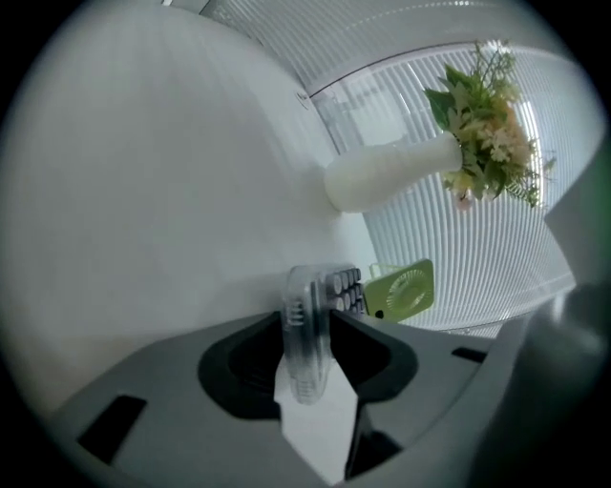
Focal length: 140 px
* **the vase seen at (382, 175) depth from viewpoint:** 17.9 centimetres
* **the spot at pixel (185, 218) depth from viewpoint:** 6.8 centimetres
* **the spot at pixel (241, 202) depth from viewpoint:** 10.1 centimetres
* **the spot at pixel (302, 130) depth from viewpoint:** 21.0 centimetres
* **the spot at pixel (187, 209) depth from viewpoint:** 6.9 centimetres
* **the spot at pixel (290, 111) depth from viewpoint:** 19.3 centimetres
